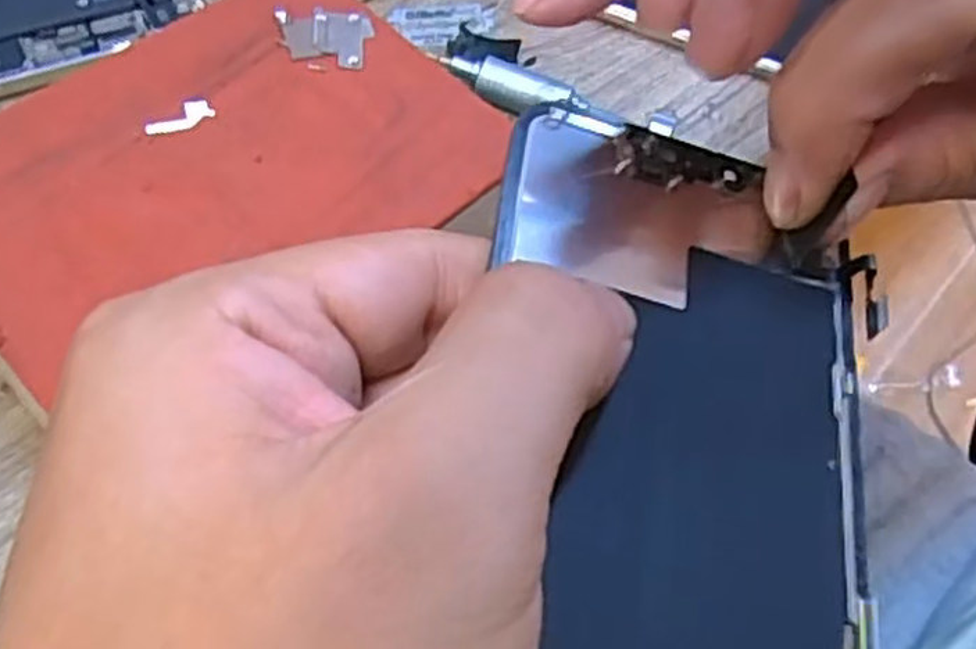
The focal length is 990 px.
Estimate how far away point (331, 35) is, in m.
0.322
